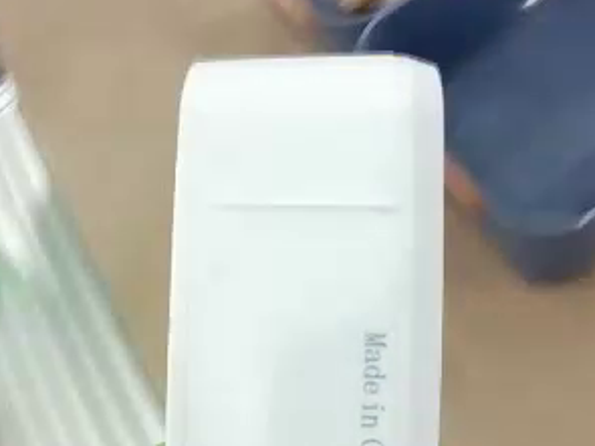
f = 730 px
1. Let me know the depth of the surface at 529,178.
497 mm.
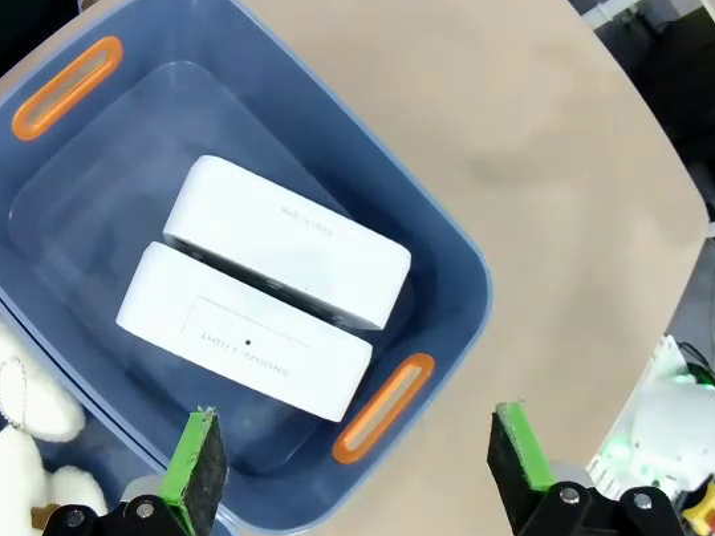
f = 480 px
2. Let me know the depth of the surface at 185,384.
290 mm.
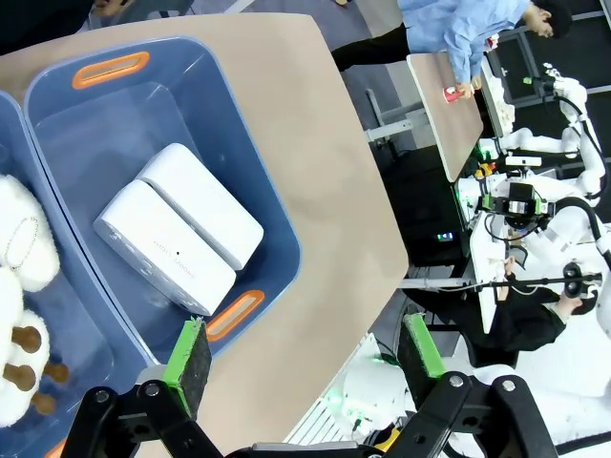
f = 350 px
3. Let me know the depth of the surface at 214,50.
409 mm.
